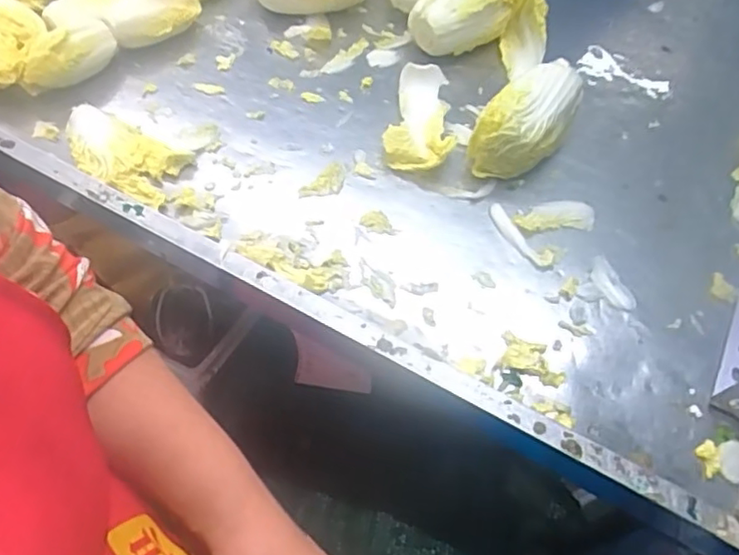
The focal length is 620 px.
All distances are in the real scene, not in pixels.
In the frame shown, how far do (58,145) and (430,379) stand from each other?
413mm

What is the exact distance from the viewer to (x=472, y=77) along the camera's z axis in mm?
728

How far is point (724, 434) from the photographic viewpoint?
1.554 ft

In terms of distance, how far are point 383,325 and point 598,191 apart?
0.893 feet

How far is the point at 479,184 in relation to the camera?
1.992 ft

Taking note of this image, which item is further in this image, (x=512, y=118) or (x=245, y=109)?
(x=245, y=109)

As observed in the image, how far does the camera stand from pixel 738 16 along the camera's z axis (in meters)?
0.803

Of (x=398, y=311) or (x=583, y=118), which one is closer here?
(x=398, y=311)

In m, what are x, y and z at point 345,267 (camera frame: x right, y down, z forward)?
(-0.021, -0.009, 0.536)

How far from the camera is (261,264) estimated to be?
19.93 inches

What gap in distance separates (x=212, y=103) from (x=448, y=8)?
10.93 inches

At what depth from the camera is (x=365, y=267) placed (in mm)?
540

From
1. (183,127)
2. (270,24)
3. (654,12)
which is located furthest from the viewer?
(654,12)

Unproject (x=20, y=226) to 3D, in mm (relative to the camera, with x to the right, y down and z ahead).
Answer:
(-178, -26, 308)

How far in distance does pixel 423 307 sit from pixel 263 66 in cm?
35.1

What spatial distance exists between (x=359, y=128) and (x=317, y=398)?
322 mm

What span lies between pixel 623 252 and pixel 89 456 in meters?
0.494

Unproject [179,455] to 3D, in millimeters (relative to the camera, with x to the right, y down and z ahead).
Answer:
(-92, 86, 297)

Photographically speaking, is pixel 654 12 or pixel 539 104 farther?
pixel 654 12

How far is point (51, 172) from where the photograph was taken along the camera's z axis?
53.5 cm

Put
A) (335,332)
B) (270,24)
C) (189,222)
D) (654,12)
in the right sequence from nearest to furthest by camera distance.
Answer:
(335,332), (189,222), (270,24), (654,12)

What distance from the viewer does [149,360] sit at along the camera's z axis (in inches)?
12.52

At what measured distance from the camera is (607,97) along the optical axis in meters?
0.693
